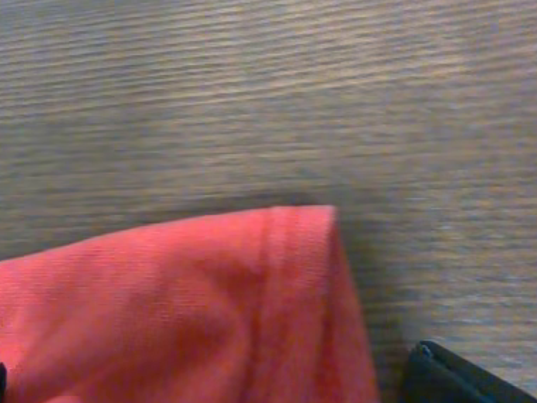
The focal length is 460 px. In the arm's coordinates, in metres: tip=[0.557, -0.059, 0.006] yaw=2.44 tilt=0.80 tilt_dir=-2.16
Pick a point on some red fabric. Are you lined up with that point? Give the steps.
Red fabric: pixel (174, 330)
Where the gripper would land if it went straight down: (203, 365)
Gap right in the image ≈ -0.006 m
Gap up in the image ≈ 0.008 m
Image right, in the arm's axes = (cos(yaw), sin(yaw)) = (cos(2.44), sin(2.44)) = (-0.764, 0.645)
Image up, in the arm's axes = (-sin(yaw), cos(yaw)) = (-0.645, -0.764)
Move = gap right * image right + gap up * image up = -0.006 * (-0.764, 0.645) + 0.008 * (-0.645, -0.764) = (-0.001, -0.010) m
Target = tip + move = (0.557, -0.059) + (-0.001, -0.010) = (0.556, -0.069) m
Distance to move = sqrt((-0.001)^2 + (-0.010)^2) = 0.010 m
Lined up (within 0.02 m)? 0.010 < 0.02, so yes
